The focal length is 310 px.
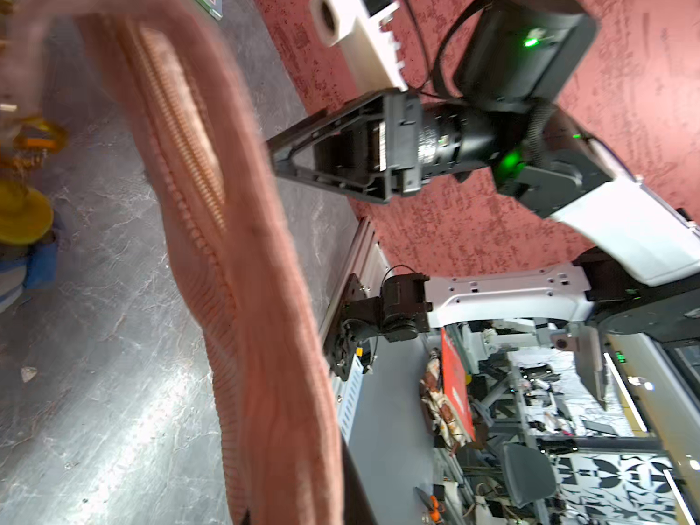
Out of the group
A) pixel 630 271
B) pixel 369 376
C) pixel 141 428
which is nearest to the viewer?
pixel 141 428

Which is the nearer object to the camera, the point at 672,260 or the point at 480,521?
the point at 672,260

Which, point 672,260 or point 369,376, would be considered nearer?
point 672,260

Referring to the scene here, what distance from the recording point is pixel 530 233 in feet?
2.456

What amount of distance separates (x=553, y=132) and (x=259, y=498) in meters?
0.312

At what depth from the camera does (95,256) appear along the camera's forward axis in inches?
8.88

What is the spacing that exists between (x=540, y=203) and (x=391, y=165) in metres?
0.160

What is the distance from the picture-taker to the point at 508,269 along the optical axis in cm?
80.5

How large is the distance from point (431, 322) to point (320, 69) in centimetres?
52.5

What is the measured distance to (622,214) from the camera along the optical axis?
322 mm

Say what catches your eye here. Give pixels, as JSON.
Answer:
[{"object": "grey office chair", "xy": [528, 470]}]

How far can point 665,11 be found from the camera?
1.763ft

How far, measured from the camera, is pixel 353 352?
21.82 inches

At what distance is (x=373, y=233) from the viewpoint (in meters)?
0.801

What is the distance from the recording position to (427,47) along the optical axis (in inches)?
23.72

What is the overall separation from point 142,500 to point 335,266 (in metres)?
0.426

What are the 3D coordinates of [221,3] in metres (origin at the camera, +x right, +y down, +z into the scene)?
(-0.192, -0.360, 0.442)

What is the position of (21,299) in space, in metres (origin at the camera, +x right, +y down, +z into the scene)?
(-0.216, 0.023, 0.179)
